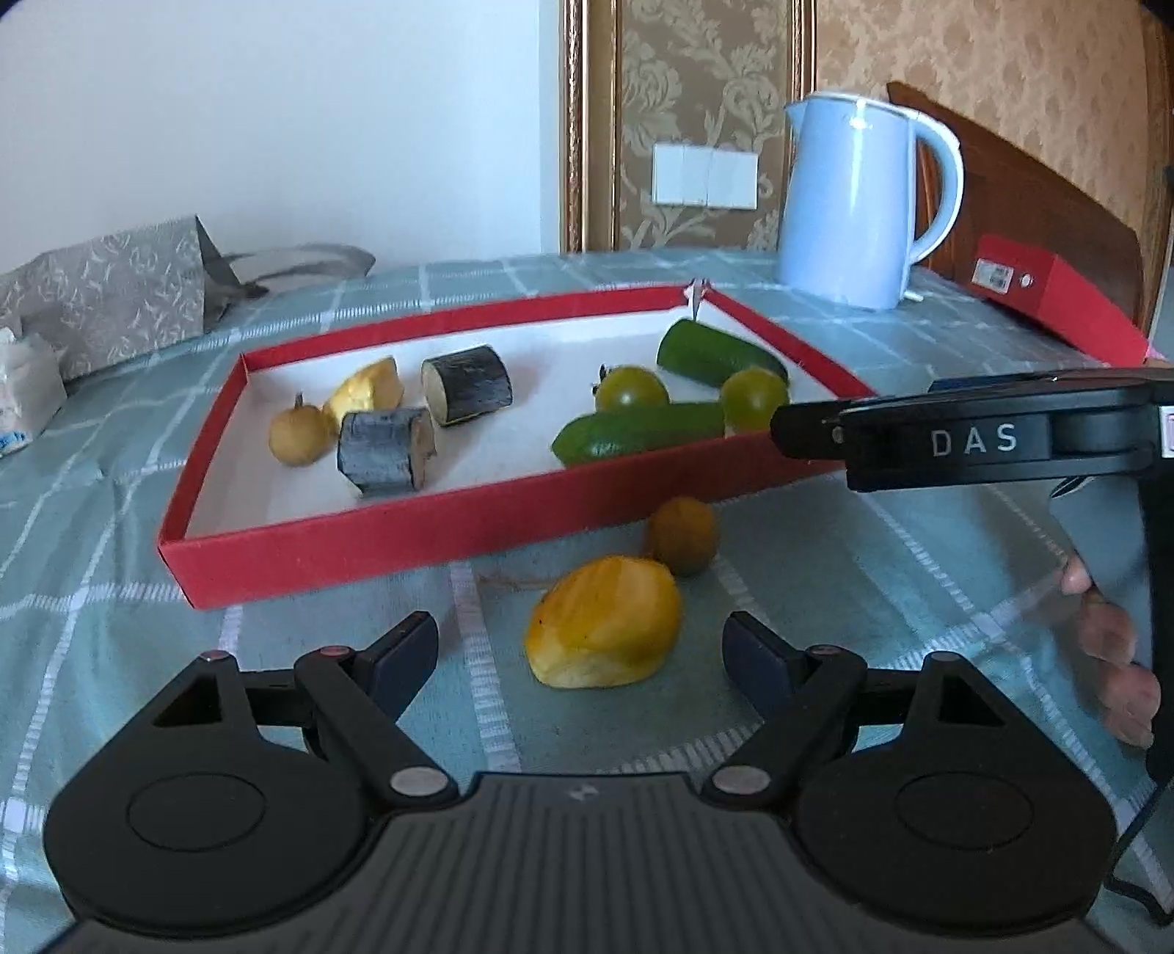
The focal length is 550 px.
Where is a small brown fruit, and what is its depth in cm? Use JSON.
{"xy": [683, 534], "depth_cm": 18.3}
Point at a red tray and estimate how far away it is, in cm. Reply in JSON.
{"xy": [382, 536], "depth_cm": 17.7}
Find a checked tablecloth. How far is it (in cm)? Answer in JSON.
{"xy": [844, 558], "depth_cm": 19.9}
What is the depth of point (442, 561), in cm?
19.3
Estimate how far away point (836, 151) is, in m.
0.444
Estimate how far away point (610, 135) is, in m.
0.616
